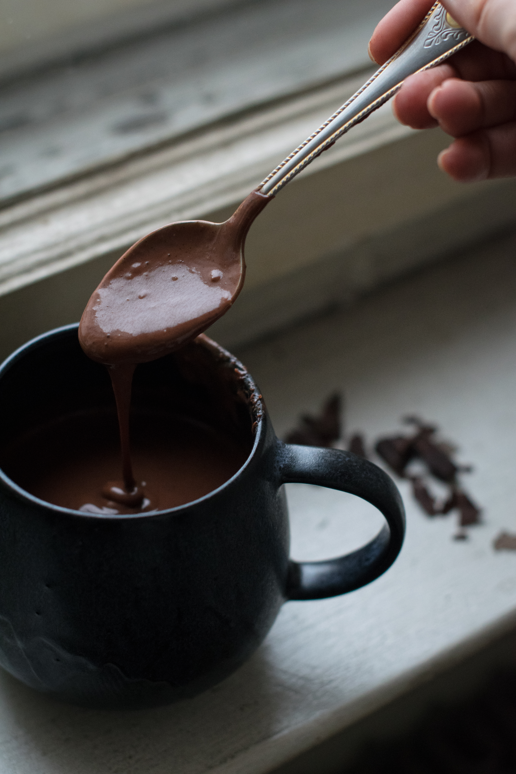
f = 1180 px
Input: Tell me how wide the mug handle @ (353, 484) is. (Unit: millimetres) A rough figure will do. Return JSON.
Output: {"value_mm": 41}
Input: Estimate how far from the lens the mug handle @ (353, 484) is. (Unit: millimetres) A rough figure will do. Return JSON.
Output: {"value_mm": 383}
